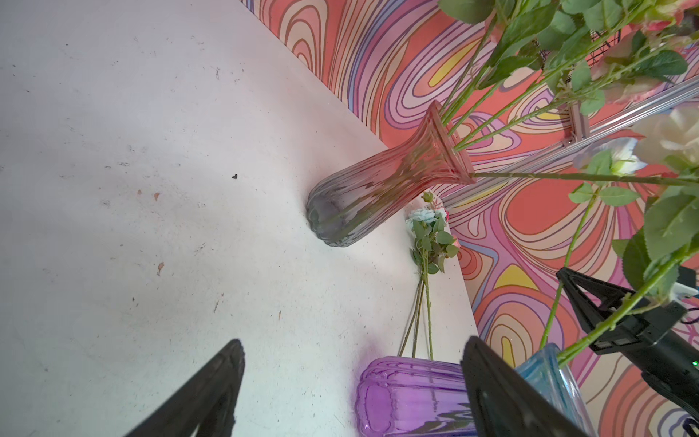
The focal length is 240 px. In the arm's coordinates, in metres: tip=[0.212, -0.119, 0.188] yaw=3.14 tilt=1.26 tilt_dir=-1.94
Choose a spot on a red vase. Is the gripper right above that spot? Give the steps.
Red vase: pixel (353, 201)
Spot straight below the gripper: (175, 382)
Error right in the image ≈ 0.112 m
Error up in the image ≈ 0.188 m
Image right, in the arm's axes = (cos(yaw), sin(yaw)) = (cos(3.14), sin(3.14)) = (-1.000, 0.002)
Image up, in the arm's axes = (-sin(yaw), cos(yaw)) = (-0.002, -1.000)
Move = error right × image right + error up × image up = 0.112 × (-1.000, 0.002) + 0.188 × (-0.002, -1.000) = (-0.112, -0.188) m
Target = tip + move = (0.212, -0.119) + (-0.112, -0.188) = (0.100, -0.307) m
Length of the move = √((-0.112)² + (-0.188)²) = 0.219 m
Lined up (within 0.02 m)? 0.219 ≥ 0.02, so no
